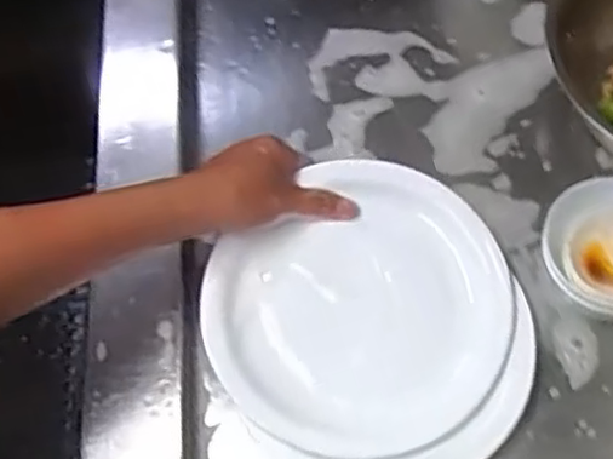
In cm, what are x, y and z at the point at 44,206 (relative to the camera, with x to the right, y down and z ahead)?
(-16.3, -1.5, 52.8)

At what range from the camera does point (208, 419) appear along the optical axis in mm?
613

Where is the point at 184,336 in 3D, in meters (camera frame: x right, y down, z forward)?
(-0.090, 0.081, 0.629)

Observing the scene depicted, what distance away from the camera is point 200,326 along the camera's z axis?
63.0 centimetres

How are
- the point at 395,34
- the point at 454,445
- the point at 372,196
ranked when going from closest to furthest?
the point at 454,445
the point at 372,196
the point at 395,34

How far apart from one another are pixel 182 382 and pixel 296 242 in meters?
0.14

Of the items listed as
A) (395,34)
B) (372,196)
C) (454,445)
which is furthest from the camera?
(395,34)

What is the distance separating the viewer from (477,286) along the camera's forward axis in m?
0.61

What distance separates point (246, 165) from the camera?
603mm

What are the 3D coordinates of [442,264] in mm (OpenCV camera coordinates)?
(108, 28, 617)

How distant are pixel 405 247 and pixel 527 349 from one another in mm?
123

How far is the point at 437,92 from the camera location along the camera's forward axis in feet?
2.41

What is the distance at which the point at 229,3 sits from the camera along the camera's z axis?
31.41 inches

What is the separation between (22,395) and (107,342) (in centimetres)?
95.7

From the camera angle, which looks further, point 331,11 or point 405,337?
point 331,11

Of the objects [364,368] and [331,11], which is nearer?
[364,368]

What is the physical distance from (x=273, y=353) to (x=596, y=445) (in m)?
0.25

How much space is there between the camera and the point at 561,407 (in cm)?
58.8

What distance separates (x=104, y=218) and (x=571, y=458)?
0.37 m

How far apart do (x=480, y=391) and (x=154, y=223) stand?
0.855ft

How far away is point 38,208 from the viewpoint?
523mm

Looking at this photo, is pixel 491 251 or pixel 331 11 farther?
pixel 331 11

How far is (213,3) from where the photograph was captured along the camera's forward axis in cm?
79.9
